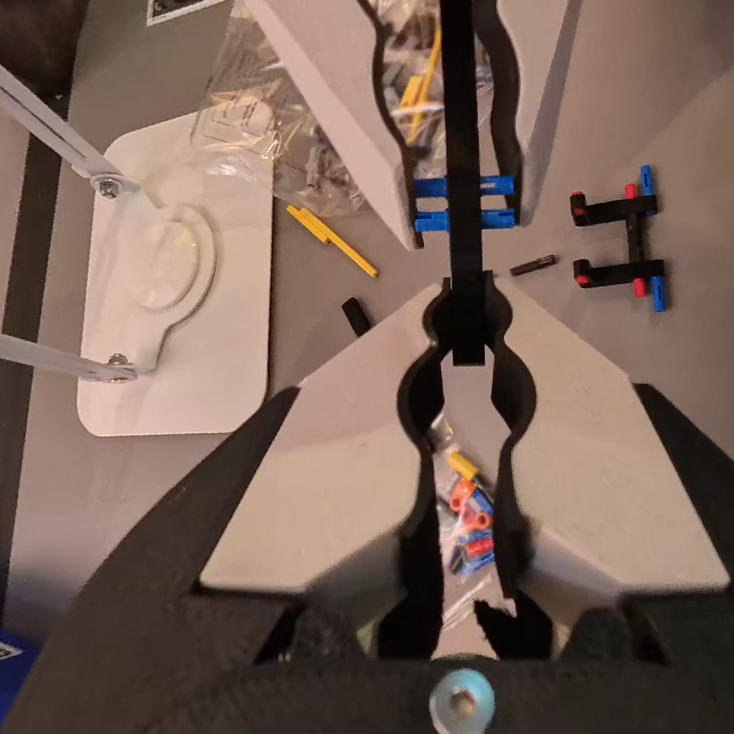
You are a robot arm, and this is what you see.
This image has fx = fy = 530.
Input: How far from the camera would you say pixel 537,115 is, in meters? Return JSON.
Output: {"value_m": 0.11}
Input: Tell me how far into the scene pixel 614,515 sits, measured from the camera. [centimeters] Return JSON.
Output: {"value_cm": 7}
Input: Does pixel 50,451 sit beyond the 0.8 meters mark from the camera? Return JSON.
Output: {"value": false}
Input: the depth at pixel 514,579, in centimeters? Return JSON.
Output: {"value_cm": 7}
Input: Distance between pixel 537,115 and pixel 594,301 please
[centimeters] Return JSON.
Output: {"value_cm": 15}
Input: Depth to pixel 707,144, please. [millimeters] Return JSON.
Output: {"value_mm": 218}
